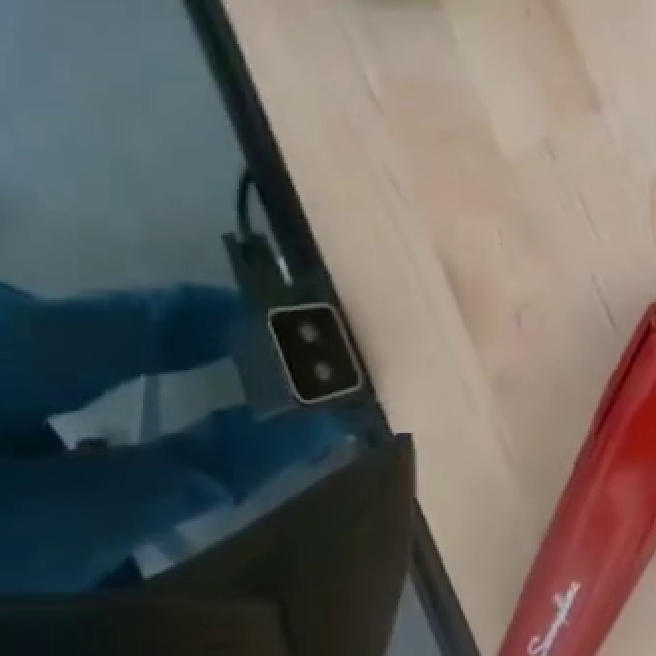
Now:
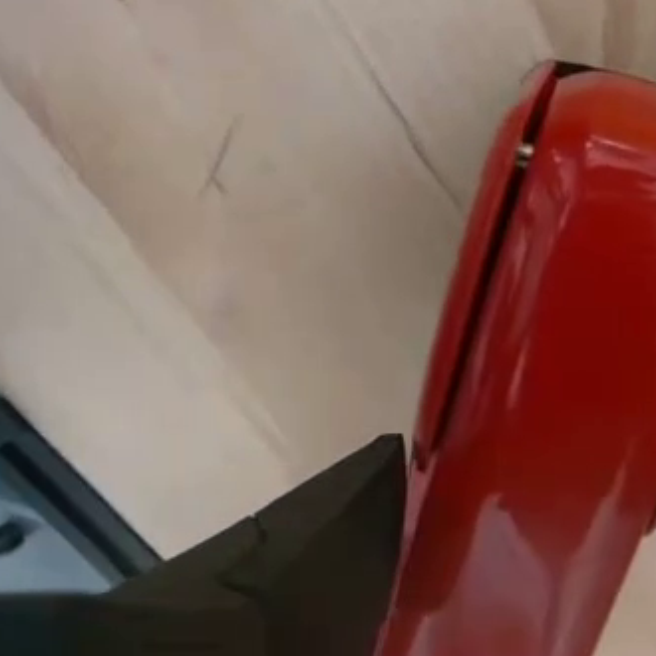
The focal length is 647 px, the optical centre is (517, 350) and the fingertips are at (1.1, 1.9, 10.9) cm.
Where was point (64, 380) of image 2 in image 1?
[411, 399]
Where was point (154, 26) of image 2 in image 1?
[510, 251]
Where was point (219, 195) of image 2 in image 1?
[516, 325]
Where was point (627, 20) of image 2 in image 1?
out of view
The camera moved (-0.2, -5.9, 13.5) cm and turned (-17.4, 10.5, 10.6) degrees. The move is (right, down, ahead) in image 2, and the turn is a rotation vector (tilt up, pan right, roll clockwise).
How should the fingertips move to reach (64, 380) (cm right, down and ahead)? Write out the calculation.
Match in image 1: (411, 399)
Lens distortion: small
Corrected for the turn = (411, 399) rotated by (17.4, -10.5, -10.6) degrees = (273, 230)
Disparity in x = 273 - 64 = 209 px
Pixels from centre = 273 - 517 = -244 px
Depth = (focal length · move right - pixels from centre · move ahead) / disparity = (647 · (-0.2) - (-244) · 13.5) / 209 = (-129.4 - (-3294)) / 209 = 3164.6 / 209 = 15.1 cm
Right of the camera = (x - centre x) · depth / focal length = (64 - 517) · 15.1 / 647 = -10.6 cm
Down from the camera = (y - centre y) · depth / focal length = (380 - 350) · 15.1 / 647 = 0.7 cm
Offset = (right, down, depth) - fingertips = (-10.6, 0.7, 15.1) - (1.1, 1.9, 10.9) = (-11.7, -1.2, 4.2) cm
Would closing now pinch that exact spot? no
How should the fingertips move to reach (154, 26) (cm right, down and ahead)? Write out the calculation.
Match in image 1: (510, 251)
Lens distortion: small
Corrected for the turn = (510, 251) rotated by (17.4, -10.5, -10.6) degrees = (342, 44)
Disparity in x = 342 - 154 = 188 px
Pixels from centre = 342 - 517 = -175 px
Depth = (focal length · move right - pixels from centre · move ahead) / disparity = (647 · (-0.2) - (-175) · 13.5) / 188 = (-129.4 - (-2362.5)) / 188 = 2233.1 / 188 = 11.9 cm
Right of the camera = (x - centre x) · depth / focal length = (154 - 517) · 11.9 / 647 = -6.7 cm
Down from the camera = (y - centre y) · depth / focal length = (26 - 350) · 11.9 / 647 = -6.0 cm
Offset = (right, down, depth) - fingertips = (-6.7, -6.0, 11.9) - (1.1, 1.9, 10.9) = (-7.8, -7.9, 1.0) cm
Would closing now pinch that exact spot? no
